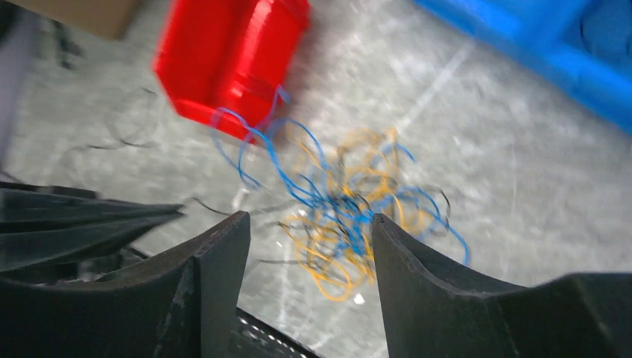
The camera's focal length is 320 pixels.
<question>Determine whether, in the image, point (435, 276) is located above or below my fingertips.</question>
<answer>Point (435, 276) appears below the fingertips in the image.</answer>
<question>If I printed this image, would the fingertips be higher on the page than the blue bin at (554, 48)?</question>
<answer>No.</answer>
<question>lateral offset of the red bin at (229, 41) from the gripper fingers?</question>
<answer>Estimate: 11 cm left.</answer>
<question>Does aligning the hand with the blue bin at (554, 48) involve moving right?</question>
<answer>yes</answer>
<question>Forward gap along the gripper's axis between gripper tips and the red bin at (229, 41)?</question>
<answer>31 cm ahead.</answer>
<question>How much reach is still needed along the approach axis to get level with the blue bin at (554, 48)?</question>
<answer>Around 13 cm to go.</answer>
